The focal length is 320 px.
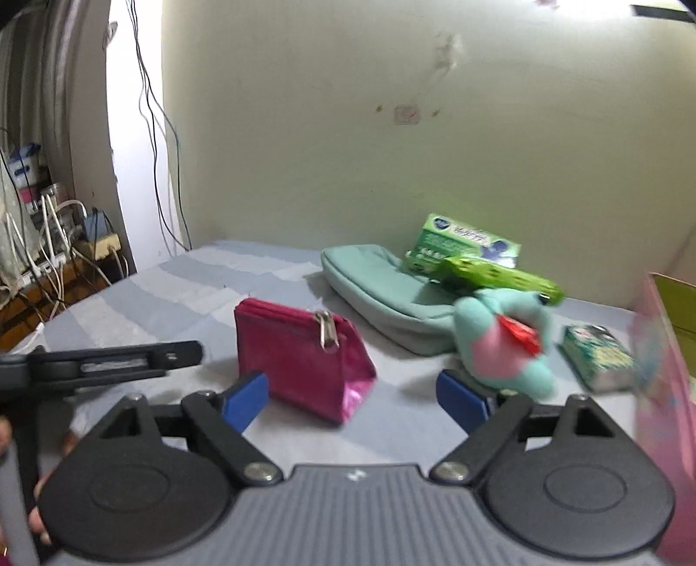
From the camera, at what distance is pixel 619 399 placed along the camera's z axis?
19.2 cm

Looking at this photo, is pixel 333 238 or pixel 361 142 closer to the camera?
pixel 361 142

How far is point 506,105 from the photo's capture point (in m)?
0.297

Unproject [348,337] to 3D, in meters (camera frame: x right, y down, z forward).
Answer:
(-0.004, 0.022, 0.205)

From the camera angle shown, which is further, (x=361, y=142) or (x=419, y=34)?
(x=361, y=142)

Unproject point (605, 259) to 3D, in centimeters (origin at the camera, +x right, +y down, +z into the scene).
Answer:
(31.2, -5.5, 31.5)

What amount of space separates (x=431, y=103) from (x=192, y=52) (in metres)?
0.488

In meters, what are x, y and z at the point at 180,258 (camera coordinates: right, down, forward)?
(-0.314, -0.080, 0.518)

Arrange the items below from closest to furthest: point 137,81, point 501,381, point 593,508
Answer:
point 593,508 → point 501,381 → point 137,81

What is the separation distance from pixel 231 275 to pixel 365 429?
0.318m

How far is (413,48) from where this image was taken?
30.8 centimetres

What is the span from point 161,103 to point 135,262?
1.165ft

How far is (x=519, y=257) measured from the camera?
0.376 m

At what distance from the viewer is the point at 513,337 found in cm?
20.0

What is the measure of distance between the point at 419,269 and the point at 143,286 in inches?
15.69

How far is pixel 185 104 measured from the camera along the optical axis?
50.1cm

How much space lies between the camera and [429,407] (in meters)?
0.216

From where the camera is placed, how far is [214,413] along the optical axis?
3.08 inches

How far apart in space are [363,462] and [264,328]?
0.111m

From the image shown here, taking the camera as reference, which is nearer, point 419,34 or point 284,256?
point 419,34

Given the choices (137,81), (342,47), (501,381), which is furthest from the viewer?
(137,81)

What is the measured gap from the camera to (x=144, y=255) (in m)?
0.590

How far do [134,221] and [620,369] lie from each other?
0.801m
